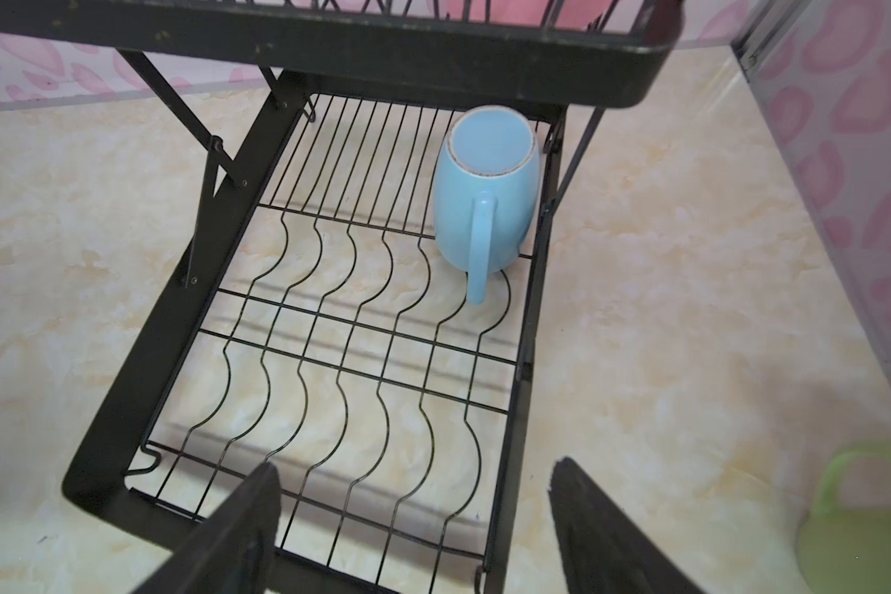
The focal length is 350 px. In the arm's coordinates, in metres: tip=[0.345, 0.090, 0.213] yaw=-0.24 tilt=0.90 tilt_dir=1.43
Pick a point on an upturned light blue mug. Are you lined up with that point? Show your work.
Upturned light blue mug: at (485, 192)
Where the gripper would land if lowered vertically: (441, 464)
Error right in the image ≈ 0.036 m
Error up in the image ≈ 0.149 m
Image right, in the arm's axes = (cos(yaw), sin(yaw)) = (cos(-0.24), sin(-0.24)) = (0.971, -0.238)
Image up, in the arm's axes = (-sin(yaw), cos(yaw)) = (0.238, 0.971)
Move = error right × image right + error up × image up = 0.036 × (0.971, -0.238) + 0.149 × (0.238, 0.971) = (0.070, 0.136) m
Target = tip + move = (0.345, 0.090) + (0.070, 0.136) = (0.415, 0.226) m
Distance to move = √(0.070² + 0.136²) = 0.153 m
Lined up (within 0.02 m)? 0.153 ≥ 0.02, so no
